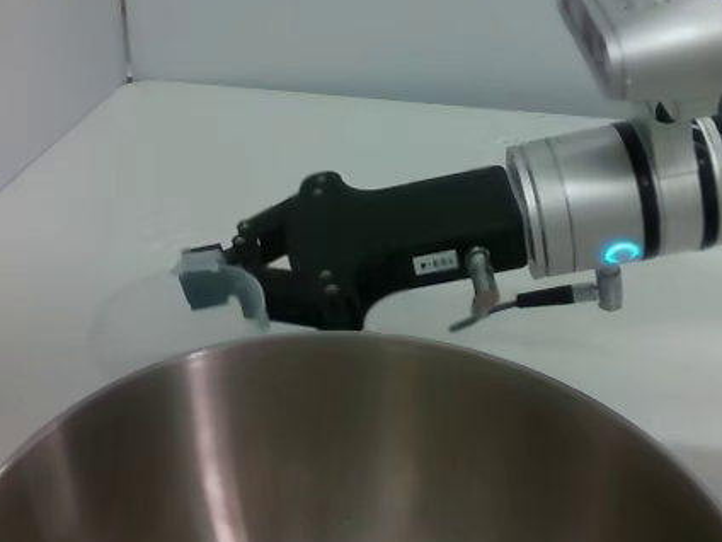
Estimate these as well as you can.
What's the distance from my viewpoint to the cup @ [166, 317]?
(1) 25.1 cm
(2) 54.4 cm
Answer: 2
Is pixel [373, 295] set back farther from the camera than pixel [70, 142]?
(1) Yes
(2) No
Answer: 2
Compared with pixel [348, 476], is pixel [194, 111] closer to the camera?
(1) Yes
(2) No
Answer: 2
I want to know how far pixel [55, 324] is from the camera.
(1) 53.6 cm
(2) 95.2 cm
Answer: 1
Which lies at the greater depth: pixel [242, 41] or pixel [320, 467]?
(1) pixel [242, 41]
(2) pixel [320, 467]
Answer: 1
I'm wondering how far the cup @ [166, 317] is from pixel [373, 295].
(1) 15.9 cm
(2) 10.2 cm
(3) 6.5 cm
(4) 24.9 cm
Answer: 1
